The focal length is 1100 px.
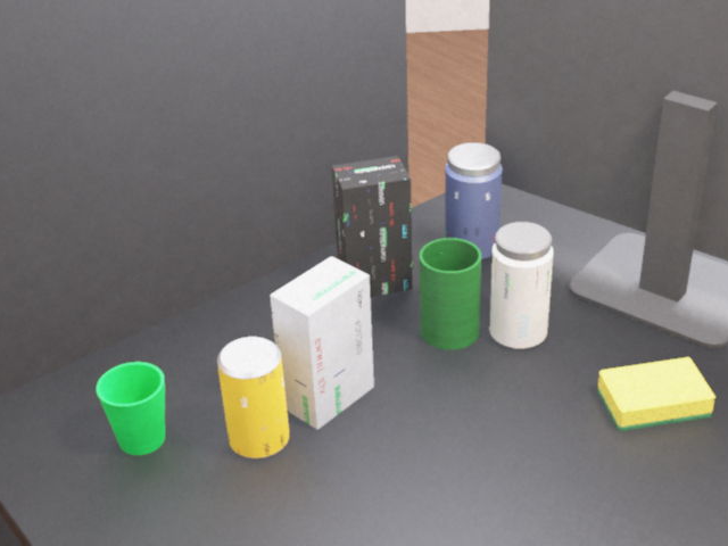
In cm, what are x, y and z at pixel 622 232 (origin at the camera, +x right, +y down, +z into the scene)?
(36.4, -5.7, 153.6)

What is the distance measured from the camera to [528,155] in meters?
1.455

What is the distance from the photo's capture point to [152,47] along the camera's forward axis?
5.286 ft

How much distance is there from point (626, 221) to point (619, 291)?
91 mm

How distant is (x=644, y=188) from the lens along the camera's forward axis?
136.4 centimetres

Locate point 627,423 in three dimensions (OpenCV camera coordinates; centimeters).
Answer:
(29.1, 16.6, 120.6)

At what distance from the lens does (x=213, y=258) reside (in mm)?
1863

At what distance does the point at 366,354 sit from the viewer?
4.106ft

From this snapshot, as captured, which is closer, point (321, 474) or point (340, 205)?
point (321, 474)

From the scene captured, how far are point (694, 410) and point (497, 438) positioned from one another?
222mm

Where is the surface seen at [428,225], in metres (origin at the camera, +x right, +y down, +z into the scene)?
(0.092, -0.067, 1.569)

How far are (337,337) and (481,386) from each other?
0.199 meters

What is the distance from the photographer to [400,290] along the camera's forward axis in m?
1.441

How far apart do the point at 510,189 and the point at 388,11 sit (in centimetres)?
42.4

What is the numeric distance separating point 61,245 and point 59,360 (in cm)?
20.3

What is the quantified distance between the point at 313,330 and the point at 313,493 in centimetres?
17.0

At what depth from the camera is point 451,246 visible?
1.336 metres

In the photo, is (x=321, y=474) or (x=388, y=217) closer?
(x=321, y=474)

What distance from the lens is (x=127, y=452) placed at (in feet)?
3.986

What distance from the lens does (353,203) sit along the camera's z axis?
134.7 centimetres
